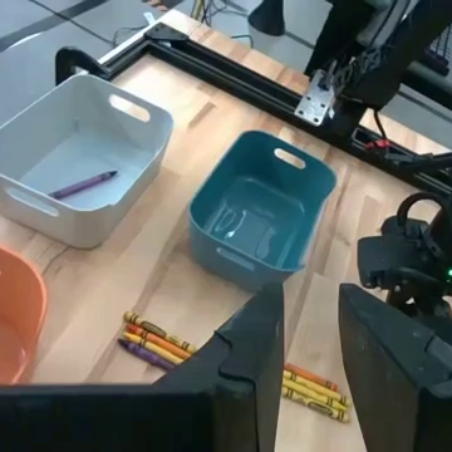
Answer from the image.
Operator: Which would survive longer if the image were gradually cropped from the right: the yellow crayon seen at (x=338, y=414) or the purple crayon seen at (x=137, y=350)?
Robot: The purple crayon.
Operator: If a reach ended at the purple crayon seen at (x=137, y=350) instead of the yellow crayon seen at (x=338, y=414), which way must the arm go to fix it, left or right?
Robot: Right.
